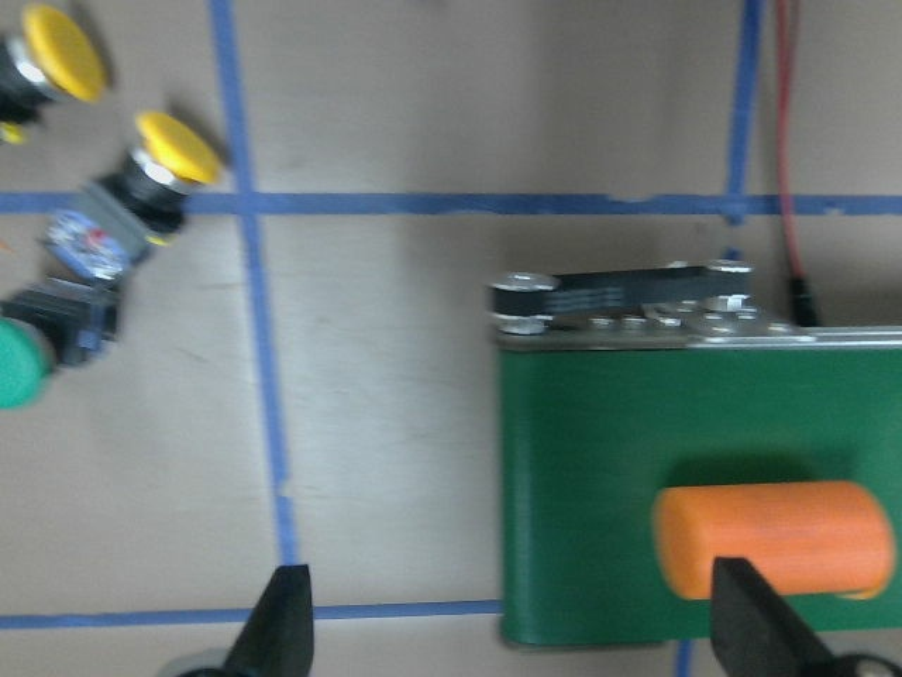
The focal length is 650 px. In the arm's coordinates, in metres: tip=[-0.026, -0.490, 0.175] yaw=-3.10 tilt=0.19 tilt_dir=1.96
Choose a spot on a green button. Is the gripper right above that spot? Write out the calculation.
Green button: at (23, 366)
Spot straight below the gripper: (457, 351)
Error right in the image ≈ -0.188 m
Error up in the image ≈ 0.016 m, ignoring height (the point only appears below the landing spot because of the viewpoint)
Image right, in the arm's axes = (cos(yaw), sin(yaw)) = (cos(-3.10), sin(-3.10)) = (-0.999, -0.042)
Image up, in the arm's axes = (-sin(yaw), cos(yaw)) = (0.042, -0.999)
Move = error right × image right + error up × image up = -0.188 × (-0.999, -0.042) + 0.016 × (0.042, -0.999) = (0.188, -0.008) m
New position = tip + move = (-0.026, -0.490) + (0.188, -0.008) = (0.162, -0.498) m
Distance to move = √(0.188² + (-0.008)²) = 0.188 m
Lined up (within 0.02 m)? 0.188 ≥ 0.02, so no
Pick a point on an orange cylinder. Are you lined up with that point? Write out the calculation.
Orange cylinder: at (815, 536)
Spot straight below the gripper: (457, 351)
Error right in the image ≈ 0.139 m
Error up in the image ≈ -0.054 m
Image right, in the arm's axes = (cos(yaw), sin(yaw)) = (cos(-3.10), sin(-3.10)) = (-0.999, -0.042)
Image up, in the arm's axes = (-sin(yaw), cos(yaw)) = (0.042, -0.999)
Move = error right × image right + error up × image up = 0.139 × (-0.999, -0.042) + (-0.054) × (0.042, -0.999) = (-0.141, 0.048) m
New position = tip + move = (-0.026, -0.490) + (-0.141, 0.048) = (-0.167, -0.442) m
Distance to move = √((-0.141)² + 0.048²) = 0.149 m
Lined up (within 0.02 m)? 0.149 ≥ 0.02, so no
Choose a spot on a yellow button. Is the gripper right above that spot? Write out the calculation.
Yellow button: at (64, 52)
Spot straight below the gripper: (457, 351)
Error right in the image ≈ -0.161 m
Error up in the image ≈ 0.142 m
Image right, in the arm's axes = (cos(yaw), sin(yaw)) = (cos(-3.10), sin(-3.10)) = (-0.999, -0.042)
Image up, in the arm's axes = (-sin(yaw), cos(yaw)) = (0.042, -0.999)
Move = error right × image right + error up × image up = -0.161 × (-0.999, -0.042) + 0.142 × (0.042, -0.999) = (0.167, -0.135) m
New position = tip + move = (-0.026, -0.490) + (0.167, -0.135) = (0.141, -0.625) m
Distance to move = √(0.167² + (-0.135)²) = 0.215 m
Lined up (within 0.02 m)? 0.215 ≥ 0.02, so no
